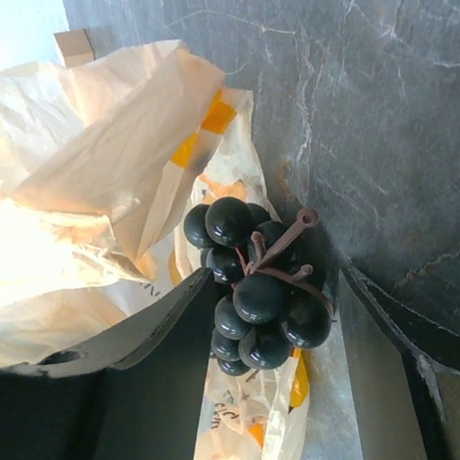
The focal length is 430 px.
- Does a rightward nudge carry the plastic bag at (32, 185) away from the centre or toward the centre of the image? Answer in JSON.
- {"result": "toward the centre"}
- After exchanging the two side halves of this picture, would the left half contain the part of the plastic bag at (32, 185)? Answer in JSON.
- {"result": "no"}
